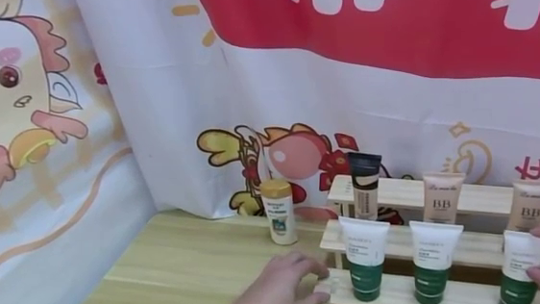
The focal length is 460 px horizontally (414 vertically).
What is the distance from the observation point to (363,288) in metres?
0.519

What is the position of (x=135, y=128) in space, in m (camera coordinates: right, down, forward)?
(-0.184, -0.037, 0.700)

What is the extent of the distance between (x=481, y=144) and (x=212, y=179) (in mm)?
402

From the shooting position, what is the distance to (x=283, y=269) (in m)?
0.510

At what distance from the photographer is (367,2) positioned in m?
0.481

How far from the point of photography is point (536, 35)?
0.458 m

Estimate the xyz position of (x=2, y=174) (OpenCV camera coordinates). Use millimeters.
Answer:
(-278, 26, 559)

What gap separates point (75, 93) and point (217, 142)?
0.193 meters

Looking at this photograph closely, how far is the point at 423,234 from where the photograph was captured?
45.7 cm

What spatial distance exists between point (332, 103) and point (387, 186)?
14.1 centimetres

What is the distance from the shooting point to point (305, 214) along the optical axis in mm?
703

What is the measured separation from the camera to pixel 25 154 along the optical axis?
57.5 centimetres

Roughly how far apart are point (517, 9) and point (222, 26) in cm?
33.9

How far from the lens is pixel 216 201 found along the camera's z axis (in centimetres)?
75.9

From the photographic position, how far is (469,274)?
508 millimetres

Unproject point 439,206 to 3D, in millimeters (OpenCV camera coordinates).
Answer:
(188, 68, 493)
